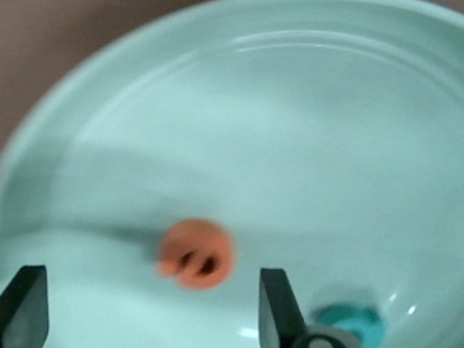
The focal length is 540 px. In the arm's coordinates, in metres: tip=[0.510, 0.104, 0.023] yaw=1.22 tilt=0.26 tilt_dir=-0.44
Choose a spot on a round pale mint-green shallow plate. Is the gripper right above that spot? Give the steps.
Round pale mint-green shallow plate: pixel (383, 151)
Going straight down, the gripper lands at: (161, 242)
Offset right in the picture ≈ 0.074 m
Offset up in the picture ≈ 0.036 m
Picture right, in the arm's axes = (cos(yaw), sin(yaw)) = (cos(1.22), sin(1.22)) = (0.344, 0.939)
Picture up, in the arm's axes = (-sin(yaw), cos(yaw)) = (-0.939, 0.344)
Move = offset right × picture right + offset up × picture up = 0.074 × (0.344, 0.939) + 0.036 × (-0.939, 0.344) = (-0.008, 0.082) m
Target = tip + move = (0.510, 0.104) + (-0.008, 0.082) = (0.502, 0.186) m
Distance to move = √((-0.008)² + 0.082²) = 0.082 m
Lined up (within 0.02 m)? 0.082 ≥ 0.02, so no
